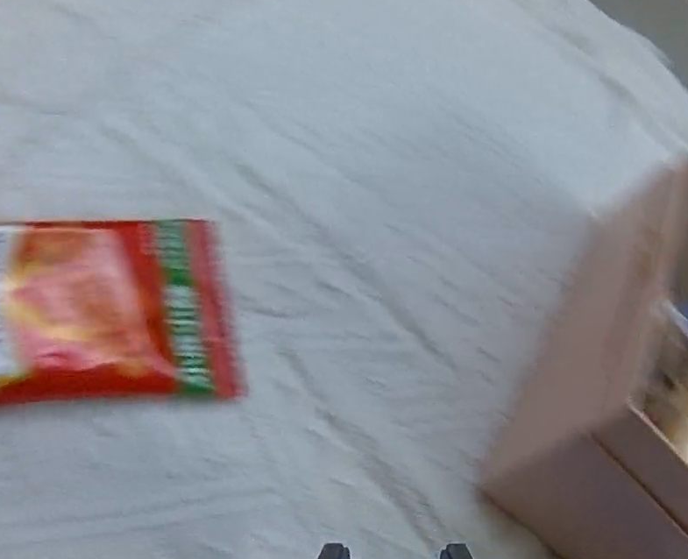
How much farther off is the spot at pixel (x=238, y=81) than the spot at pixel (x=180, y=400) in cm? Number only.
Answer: 9.1
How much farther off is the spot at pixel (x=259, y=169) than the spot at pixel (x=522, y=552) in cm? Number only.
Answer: 4.7
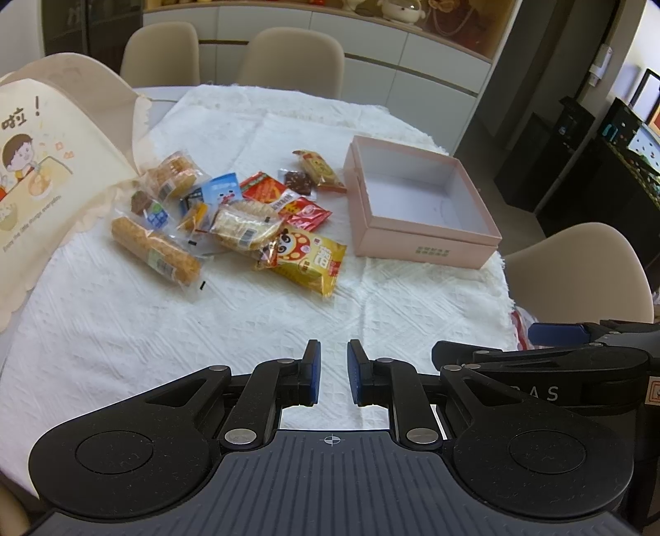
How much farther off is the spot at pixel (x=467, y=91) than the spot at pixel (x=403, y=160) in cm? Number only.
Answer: 68.3
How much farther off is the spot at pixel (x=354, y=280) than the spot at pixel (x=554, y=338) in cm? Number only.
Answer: 18.5
